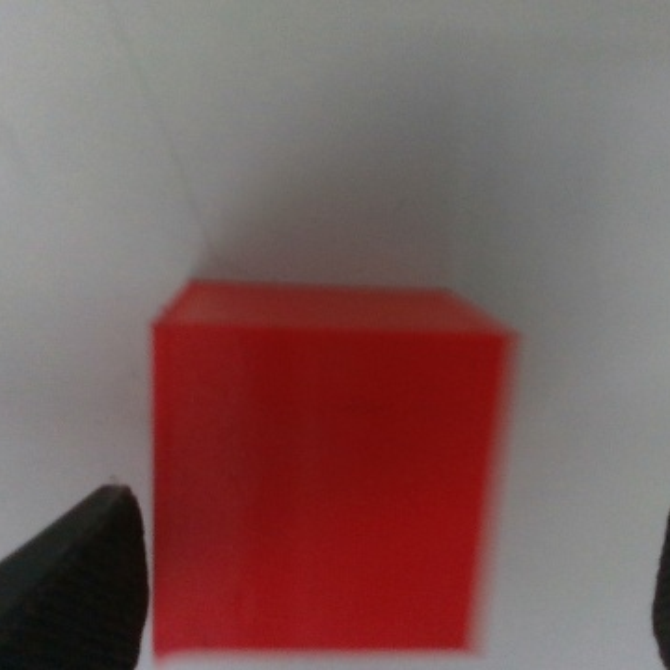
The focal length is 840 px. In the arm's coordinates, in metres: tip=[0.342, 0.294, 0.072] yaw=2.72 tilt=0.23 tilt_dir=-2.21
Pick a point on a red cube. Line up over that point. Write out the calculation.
Red cube: pixel (328, 473)
Where the gripper would land: (389, 521)
Offset right in the image ≈ -0.009 m
Offset up in the image ≈ 0.008 m
Image right, in the arm's axes = (cos(yaw), sin(yaw)) = (cos(2.72), sin(2.72)) = (-0.912, 0.409)
Image up, in the arm's axes = (-sin(yaw), cos(yaw)) = (-0.409, -0.912)
Move = offset right × image right + offset up × image up = -0.009 × (-0.912, 0.409) + 0.008 × (-0.409, -0.912) = (0.005, -0.011) m
Target = tip + move = (0.342, 0.294) + (0.005, -0.011) = (0.347, 0.283) m
Distance to move = √(0.005² + (-0.011)²) = 0.012 m
Lined up before the move (within 0.02 m)? 0.012 < 0.02, so yes
